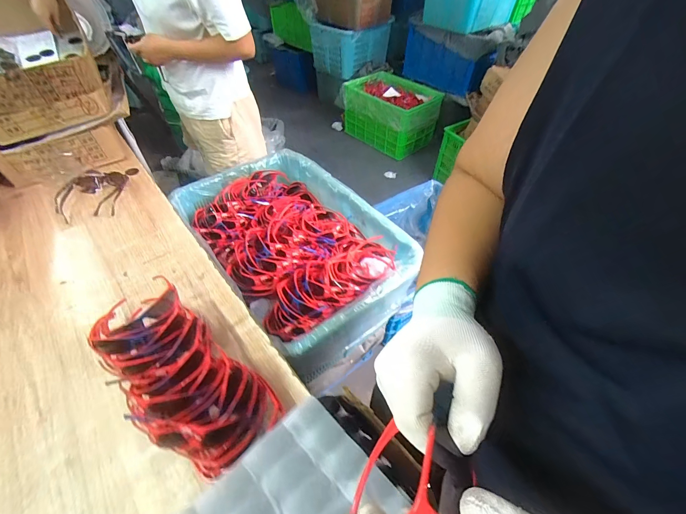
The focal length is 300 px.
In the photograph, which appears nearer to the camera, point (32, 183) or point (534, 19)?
point (32, 183)

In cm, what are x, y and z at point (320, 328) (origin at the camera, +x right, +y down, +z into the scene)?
(-4.7, 14.7, 62.1)

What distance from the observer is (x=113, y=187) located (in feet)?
2.825

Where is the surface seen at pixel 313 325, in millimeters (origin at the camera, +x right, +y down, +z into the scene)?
(-63, 148, 657)

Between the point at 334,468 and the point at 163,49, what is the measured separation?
107.4 centimetres

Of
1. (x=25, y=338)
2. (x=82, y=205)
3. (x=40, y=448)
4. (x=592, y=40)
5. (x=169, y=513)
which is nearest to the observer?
(x=592, y=40)

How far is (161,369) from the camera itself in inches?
18.21

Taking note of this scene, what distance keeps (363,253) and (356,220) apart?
6.04 inches

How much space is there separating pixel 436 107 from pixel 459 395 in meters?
2.750

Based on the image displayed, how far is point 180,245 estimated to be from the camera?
0.716 metres

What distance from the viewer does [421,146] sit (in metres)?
2.623

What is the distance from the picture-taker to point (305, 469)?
1.158 feet

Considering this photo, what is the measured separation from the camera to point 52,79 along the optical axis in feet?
2.611

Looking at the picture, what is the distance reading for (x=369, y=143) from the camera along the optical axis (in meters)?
2.646

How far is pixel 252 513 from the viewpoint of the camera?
12.33 inches

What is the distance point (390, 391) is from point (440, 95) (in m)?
2.840

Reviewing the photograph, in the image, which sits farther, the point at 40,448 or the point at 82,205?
the point at 82,205

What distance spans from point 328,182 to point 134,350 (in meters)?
0.697

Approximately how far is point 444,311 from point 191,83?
1.077m

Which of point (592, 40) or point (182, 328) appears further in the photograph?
point (182, 328)

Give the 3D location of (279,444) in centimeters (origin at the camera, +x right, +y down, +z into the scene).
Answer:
(-7.7, 22.5, 36.5)

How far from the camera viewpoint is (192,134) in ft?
3.578

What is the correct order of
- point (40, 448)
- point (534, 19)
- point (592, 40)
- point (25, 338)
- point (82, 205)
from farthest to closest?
1. point (534, 19)
2. point (82, 205)
3. point (25, 338)
4. point (40, 448)
5. point (592, 40)
